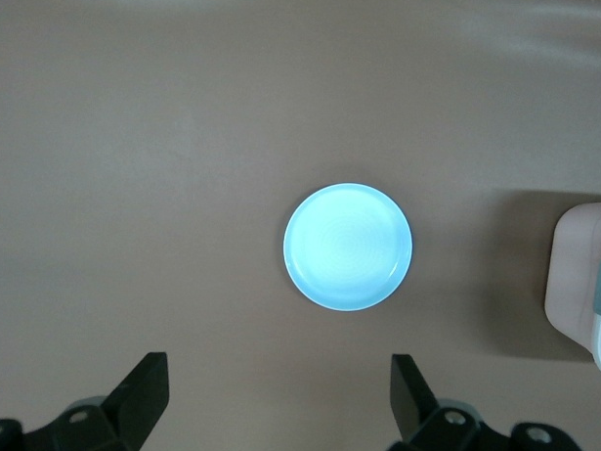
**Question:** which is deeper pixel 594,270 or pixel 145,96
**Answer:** Pixel 145,96.

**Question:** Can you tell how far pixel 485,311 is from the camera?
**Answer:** About 57.5 cm.

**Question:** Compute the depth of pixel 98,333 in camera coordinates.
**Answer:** About 57.7 cm.

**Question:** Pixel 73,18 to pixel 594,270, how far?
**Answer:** About 76.8 cm.

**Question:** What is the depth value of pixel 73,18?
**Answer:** About 54.1 cm.

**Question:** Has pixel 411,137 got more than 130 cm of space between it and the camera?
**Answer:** No.

